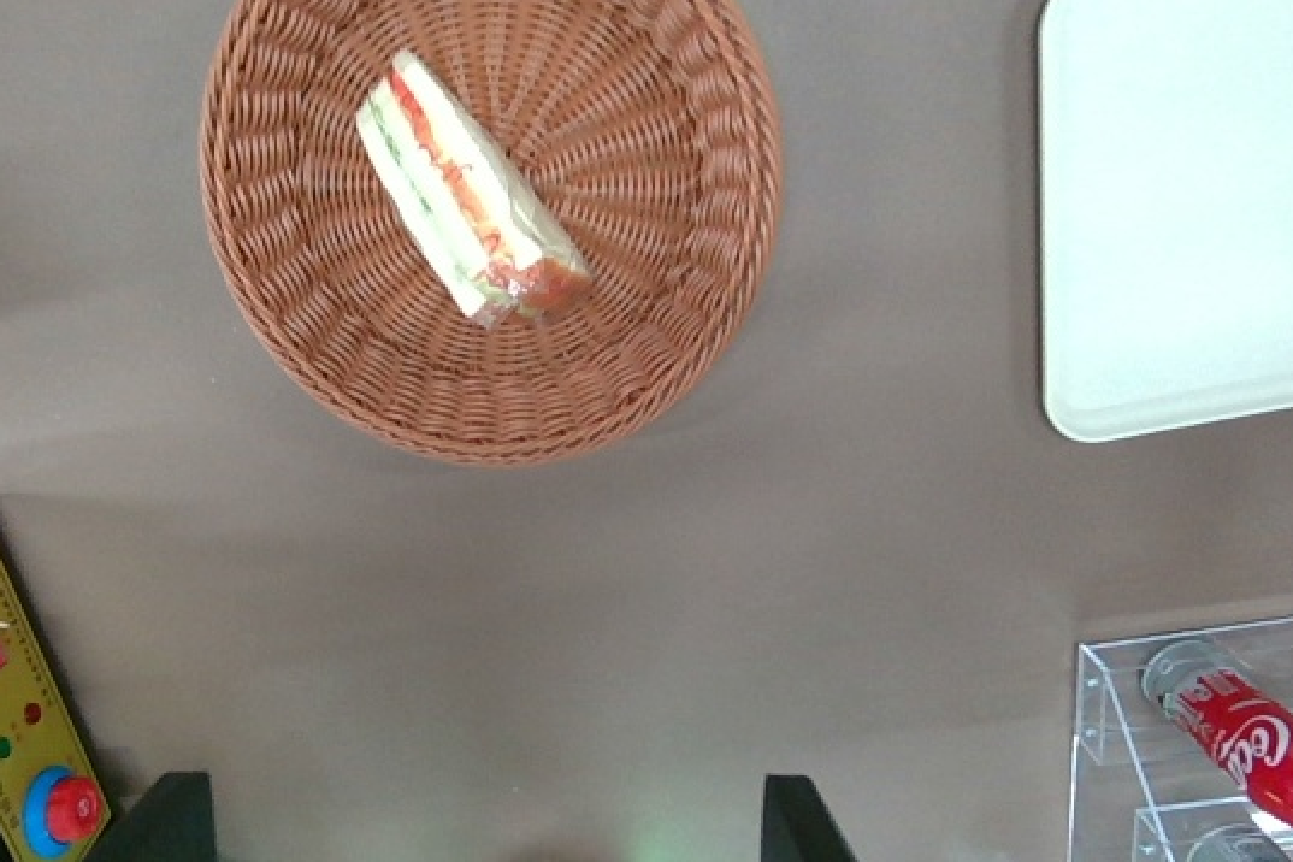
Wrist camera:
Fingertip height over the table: 0.417 m
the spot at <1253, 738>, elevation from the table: 0.096 m
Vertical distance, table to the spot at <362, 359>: 0.026 m
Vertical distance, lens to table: 0.547 m
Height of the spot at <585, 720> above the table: 0.000 m
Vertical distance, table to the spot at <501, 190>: 0.104 m
